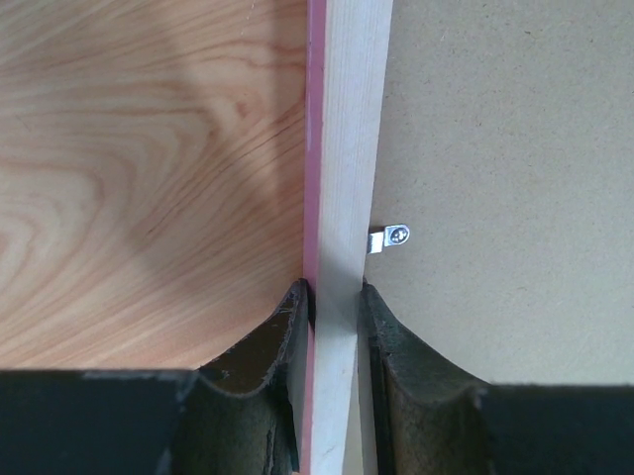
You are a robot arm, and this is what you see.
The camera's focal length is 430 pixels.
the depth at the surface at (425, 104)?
13 cm
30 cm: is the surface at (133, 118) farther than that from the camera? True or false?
false
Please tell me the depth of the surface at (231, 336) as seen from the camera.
16 cm
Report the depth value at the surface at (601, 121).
14 cm
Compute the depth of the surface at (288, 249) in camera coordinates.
15 cm
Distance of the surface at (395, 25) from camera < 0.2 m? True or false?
true
